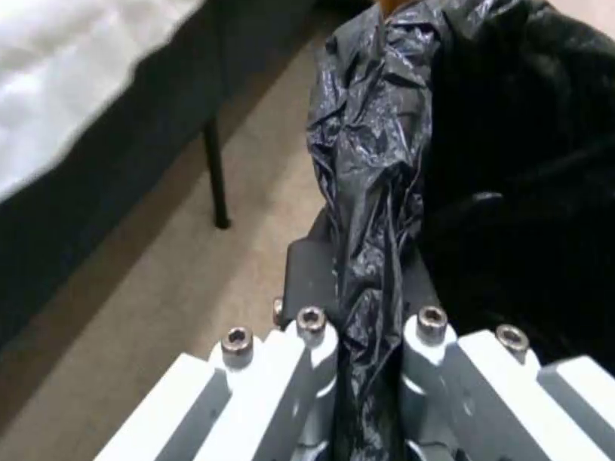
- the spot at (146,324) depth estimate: 555 millimeters
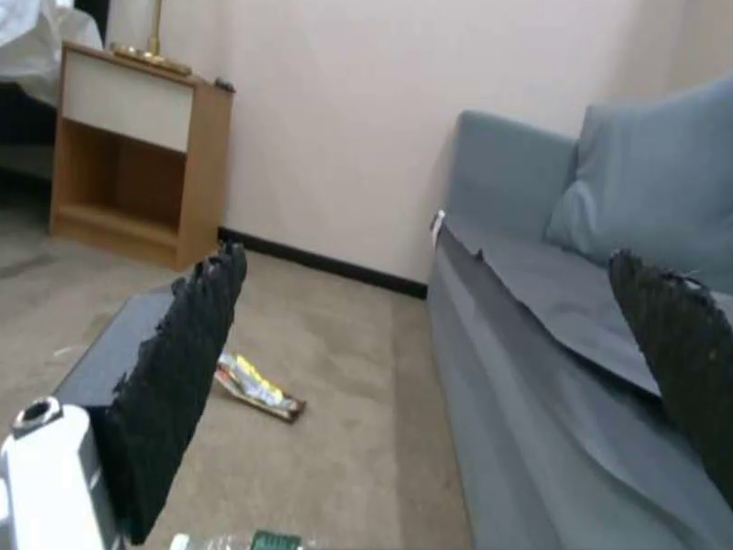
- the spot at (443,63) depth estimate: 1655 millimeters
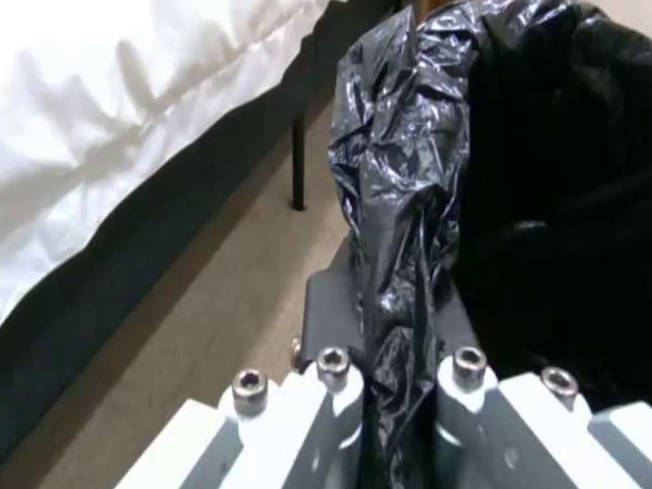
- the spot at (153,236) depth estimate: 404 millimeters
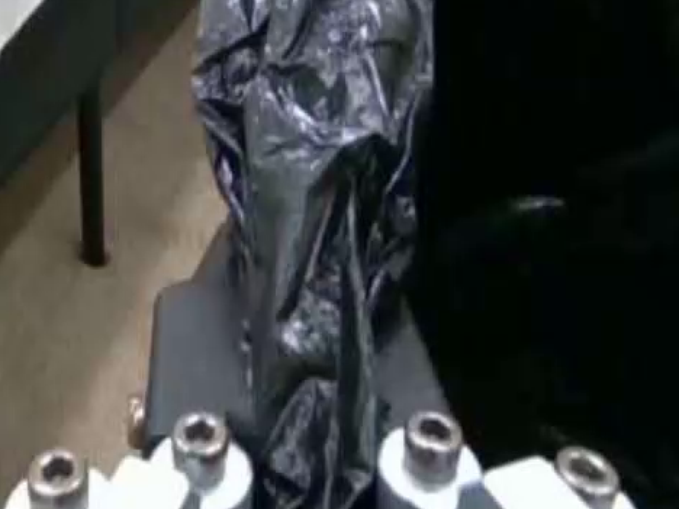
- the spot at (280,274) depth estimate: 100 millimeters
